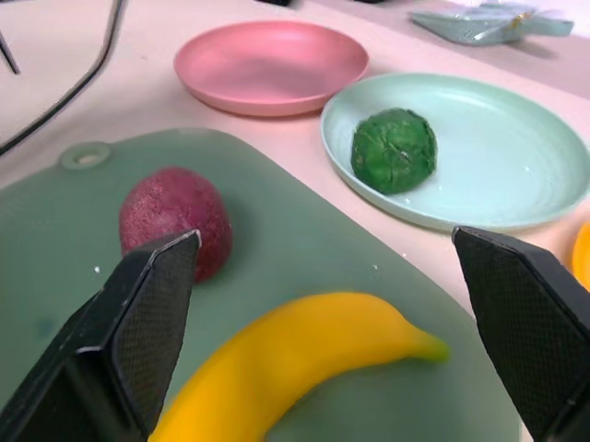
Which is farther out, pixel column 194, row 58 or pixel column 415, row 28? pixel column 415, row 28
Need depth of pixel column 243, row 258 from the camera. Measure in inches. about 8.2 inches
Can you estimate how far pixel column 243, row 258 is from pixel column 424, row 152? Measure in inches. about 5.2 inches
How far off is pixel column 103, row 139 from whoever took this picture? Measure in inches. about 11.6 inches
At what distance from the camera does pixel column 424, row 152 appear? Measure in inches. about 9.2 inches
